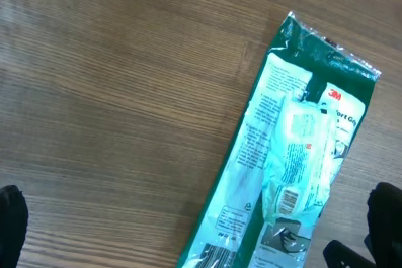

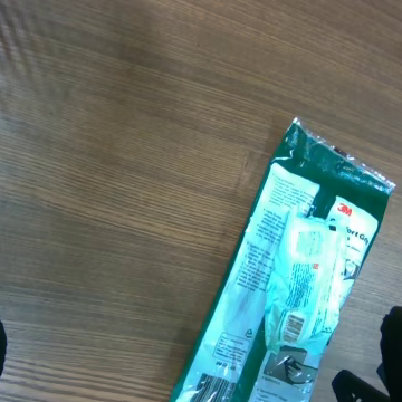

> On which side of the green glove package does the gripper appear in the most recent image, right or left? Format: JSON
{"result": "left"}
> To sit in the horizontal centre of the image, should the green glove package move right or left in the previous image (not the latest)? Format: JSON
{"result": "left"}
